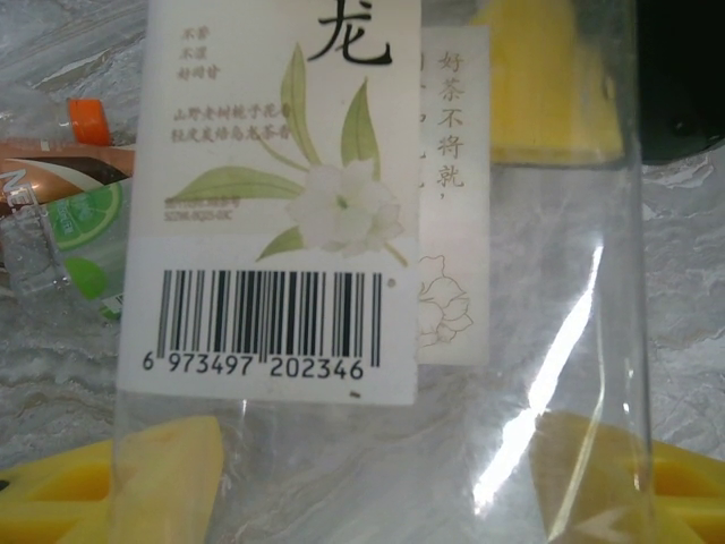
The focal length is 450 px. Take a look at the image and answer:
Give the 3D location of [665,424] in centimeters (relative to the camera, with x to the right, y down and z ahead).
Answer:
(17.6, 9.0, 26.0)

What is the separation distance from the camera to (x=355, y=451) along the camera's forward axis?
234mm

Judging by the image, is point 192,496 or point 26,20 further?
point 26,20

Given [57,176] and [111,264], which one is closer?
[111,264]

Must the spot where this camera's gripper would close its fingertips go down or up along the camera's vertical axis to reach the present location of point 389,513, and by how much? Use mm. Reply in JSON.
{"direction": "down", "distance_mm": 86}

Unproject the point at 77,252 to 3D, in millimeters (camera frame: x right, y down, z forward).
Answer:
(-137, -10, 207)

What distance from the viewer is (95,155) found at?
25.0cm

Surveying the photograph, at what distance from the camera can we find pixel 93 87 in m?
0.331

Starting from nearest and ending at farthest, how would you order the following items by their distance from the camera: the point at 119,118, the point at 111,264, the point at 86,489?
the point at 86,489, the point at 111,264, the point at 119,118

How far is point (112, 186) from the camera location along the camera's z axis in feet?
0.748

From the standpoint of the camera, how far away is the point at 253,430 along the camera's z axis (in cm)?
23.2

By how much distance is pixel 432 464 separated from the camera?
235mm

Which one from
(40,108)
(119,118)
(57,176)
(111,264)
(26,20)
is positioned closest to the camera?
(111,264)

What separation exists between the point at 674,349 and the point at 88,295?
1.122 ft

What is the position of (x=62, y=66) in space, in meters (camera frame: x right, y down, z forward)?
(-0.235, -0.159, 0.339)

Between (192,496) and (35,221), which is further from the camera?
(35,221)

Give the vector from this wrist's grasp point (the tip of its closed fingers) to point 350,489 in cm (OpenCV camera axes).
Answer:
(-1.0, 7.5, 13.2)

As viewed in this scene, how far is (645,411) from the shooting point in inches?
10.34

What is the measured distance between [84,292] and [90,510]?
0.597 feet

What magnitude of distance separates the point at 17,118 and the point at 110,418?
0.624 ft

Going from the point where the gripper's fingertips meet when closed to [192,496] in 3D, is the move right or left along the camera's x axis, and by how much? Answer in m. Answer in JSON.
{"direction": "left", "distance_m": 0.034}

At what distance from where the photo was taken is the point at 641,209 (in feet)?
1.112

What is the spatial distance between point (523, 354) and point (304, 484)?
14.6cm

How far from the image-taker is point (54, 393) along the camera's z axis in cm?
22.9

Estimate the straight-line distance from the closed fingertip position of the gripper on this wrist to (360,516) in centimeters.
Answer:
15.3

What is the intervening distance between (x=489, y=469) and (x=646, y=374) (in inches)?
4.80

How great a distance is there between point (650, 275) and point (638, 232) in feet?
0.120
